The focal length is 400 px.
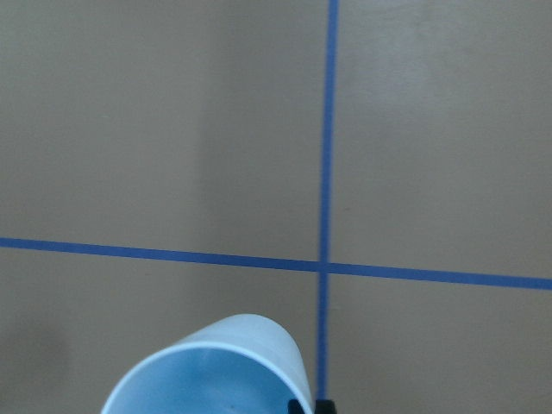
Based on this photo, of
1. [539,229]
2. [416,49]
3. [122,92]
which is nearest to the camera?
[539,229]

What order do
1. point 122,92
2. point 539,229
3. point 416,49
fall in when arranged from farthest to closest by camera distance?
point 122,92 → point 416,49 → point 539,229

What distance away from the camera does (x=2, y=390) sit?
1.376 feet

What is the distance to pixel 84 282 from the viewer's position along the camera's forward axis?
41.3cm

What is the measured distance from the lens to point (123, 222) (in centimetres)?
41.1

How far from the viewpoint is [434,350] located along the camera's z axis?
0.36 metres

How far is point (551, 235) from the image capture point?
0.35 m

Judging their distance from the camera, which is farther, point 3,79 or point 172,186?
point 3,79

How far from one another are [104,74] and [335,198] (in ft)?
0.91

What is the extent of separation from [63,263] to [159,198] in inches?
4.94

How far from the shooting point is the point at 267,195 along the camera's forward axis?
0.39 metres

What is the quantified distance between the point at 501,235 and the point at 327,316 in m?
0.17

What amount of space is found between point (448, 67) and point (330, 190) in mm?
158

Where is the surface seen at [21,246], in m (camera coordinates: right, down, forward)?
(-0.273, 0.044, 0.426)

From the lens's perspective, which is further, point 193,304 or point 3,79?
point 3,79

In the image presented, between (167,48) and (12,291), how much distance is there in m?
0.31

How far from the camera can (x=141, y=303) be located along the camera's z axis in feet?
1.32

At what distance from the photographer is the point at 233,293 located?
389mm

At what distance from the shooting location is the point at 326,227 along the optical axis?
380mm

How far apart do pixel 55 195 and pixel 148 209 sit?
0.351ft

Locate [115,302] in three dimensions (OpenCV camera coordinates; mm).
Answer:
(-165, 99, 406)

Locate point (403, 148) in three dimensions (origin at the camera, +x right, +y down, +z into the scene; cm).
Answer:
(11.9, -5.3, 37.3)

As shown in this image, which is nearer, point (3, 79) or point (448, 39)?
point (448, 39)
